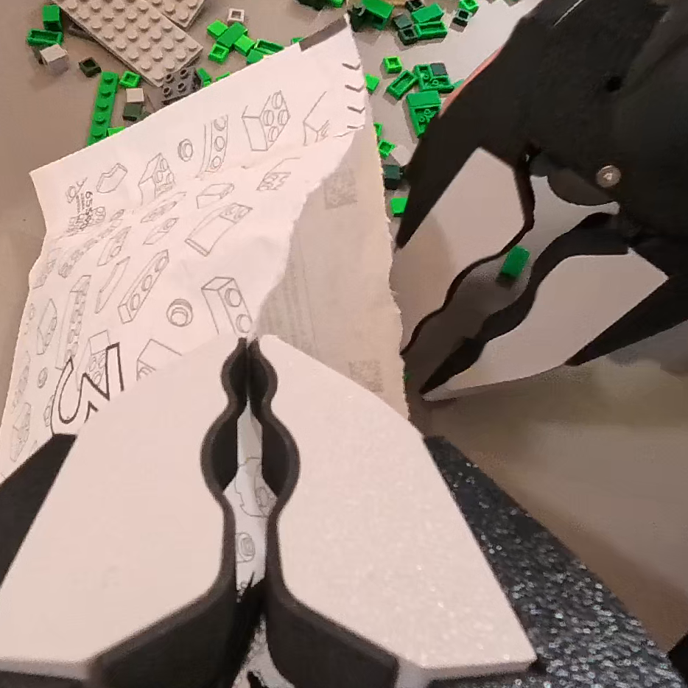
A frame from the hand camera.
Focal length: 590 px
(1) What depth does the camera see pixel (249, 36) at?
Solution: Estimated at 309 mm.
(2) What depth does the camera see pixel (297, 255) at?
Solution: Estimated at 154 mm.
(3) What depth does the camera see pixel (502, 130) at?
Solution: Estimated at 186 mm.
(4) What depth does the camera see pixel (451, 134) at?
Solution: Estimated at 191 mm.
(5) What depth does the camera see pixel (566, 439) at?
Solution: Estimated at 267 mm.
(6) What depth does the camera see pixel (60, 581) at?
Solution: Estimated at 65 mm.
